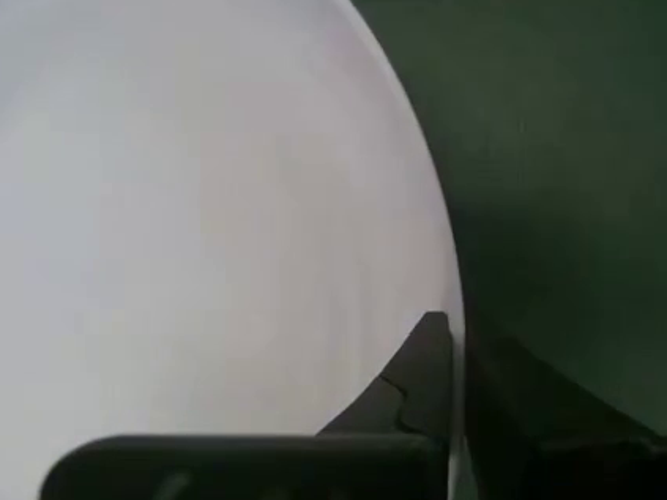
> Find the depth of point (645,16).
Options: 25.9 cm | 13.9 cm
13.9 cm
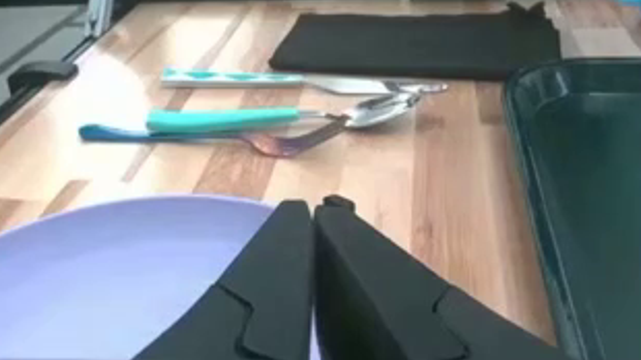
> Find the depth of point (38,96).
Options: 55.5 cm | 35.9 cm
55.5 cm
